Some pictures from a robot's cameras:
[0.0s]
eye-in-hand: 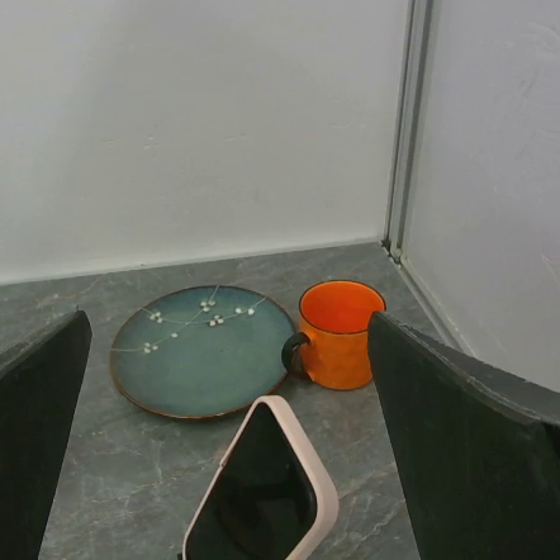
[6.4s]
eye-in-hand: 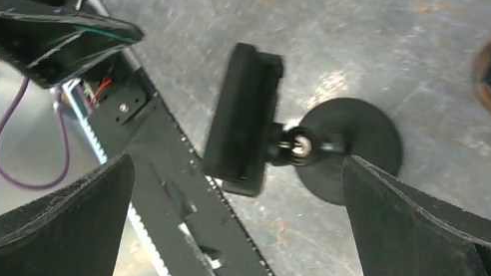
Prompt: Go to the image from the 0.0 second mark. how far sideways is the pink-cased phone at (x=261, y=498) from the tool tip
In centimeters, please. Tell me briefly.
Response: Close to 1.6 centimeters right.

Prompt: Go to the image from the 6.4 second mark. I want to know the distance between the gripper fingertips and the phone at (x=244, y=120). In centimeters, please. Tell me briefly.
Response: Something like 6.2 centimeters.

